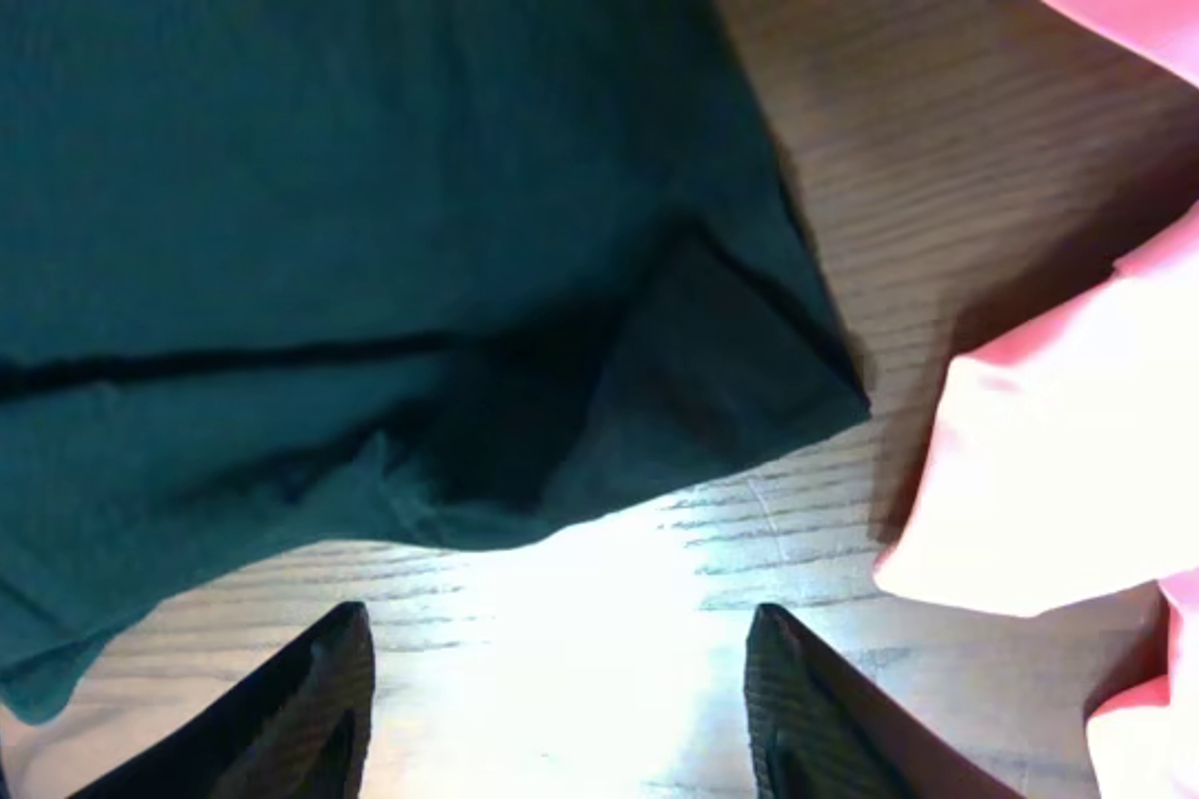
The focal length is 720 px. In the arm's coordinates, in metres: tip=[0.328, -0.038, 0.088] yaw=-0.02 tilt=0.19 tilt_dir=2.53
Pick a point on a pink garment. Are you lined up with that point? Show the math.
Pink garment: pixel (1102, 476)
Spot straight below the gripper: (619, 426)
Gap right in the image ≈ 0.105 m
Gap up in the image ≈ -0.001 m
Image right, in the arm's axes = (cos(yaw), sin(yaw)) = (cos(-0.02), sin(-0.02)) = (1.000, -0.020)
Image up, in the arm's axes = (-sin(yaw), cos(yaw)) = (0.020, 1.000)
Move = gap right × image right + gap up × image up = 0.105 × (1.000, -0.020) + (-0.001) × (0.020, 1.000) = (0.105, -0.003) m
Goal = tip + move = (0.328, -0.038) + (0.105, -0.003) = (0.433, -0.041) m
Length of the move = √(0.105² + (-0.003)²) = 0.105 m
Lined up (within 0.02 m)? 0.105 ≥ 0.02, so no
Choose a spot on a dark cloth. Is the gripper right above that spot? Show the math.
Dark cloth: pixel (336, 267)
Spot straight below the gripper: (619, 426)
Gap right in the image ≈ -0.077 m
Gap up in the image ≈ 0.035 m
Image right, in the arm's axes = (cos(yaw), sin(yaw)) = (cos(-0.02), sin(-0.02)) = (1.000, -0.020)
Image up, in the arm's axes = (-sin(yaw), cos(yaw)) = (0.020, 1.000)
Move = gap right × image right + gap up × image up = -0.077 × (1.000, -0.020) + 0.035 × (0.020, 1.000) = (-0.076, 0.037) m
Goal = tip + move = (0.328, -0.038) + (-0.076, 0.037) = (0.252, -0.001) m
Length of the move = √((-0.076)² + 0.037²) = 0.085 m
Lined up (within 0.02 m)? 0.085 ≥ 0.02, so no
